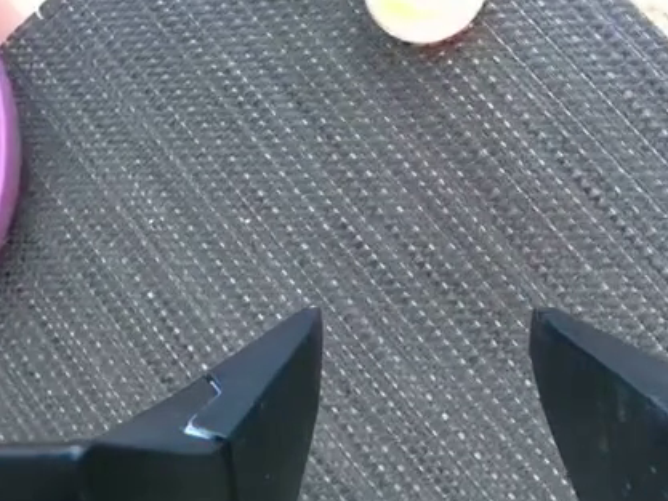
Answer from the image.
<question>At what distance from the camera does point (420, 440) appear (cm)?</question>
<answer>around 21.8cm</answer>
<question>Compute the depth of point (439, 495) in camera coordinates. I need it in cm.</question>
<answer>around 21.5cm</answer>
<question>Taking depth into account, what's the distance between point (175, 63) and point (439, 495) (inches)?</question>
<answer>around 8.9in</answer>
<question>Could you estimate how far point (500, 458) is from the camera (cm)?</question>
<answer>around 20.9cm</answer>
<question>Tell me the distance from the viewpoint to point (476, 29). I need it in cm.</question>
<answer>around 21.3cm</answer>
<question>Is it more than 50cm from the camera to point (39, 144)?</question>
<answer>no</answer>
